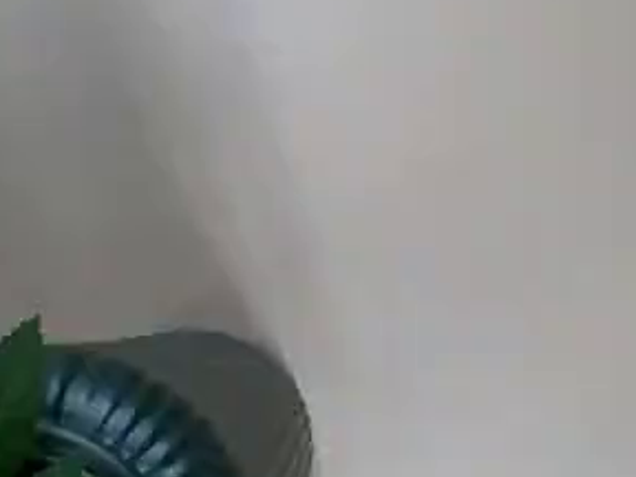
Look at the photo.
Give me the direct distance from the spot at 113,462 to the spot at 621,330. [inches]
The straight-line distance between the spot at 113,462 and the spot at 621,330 is 10.3 in.
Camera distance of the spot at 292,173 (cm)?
The distance between the lens and the spot at 292,173 is 37.3 cm.
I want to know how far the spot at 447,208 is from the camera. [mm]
Seen from the camera, the spot at 447,208 lies at a depth of 372 mm.
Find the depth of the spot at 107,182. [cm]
The distance between the lens and the spot at 107,182 is 37.2 cm.
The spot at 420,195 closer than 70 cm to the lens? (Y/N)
Y
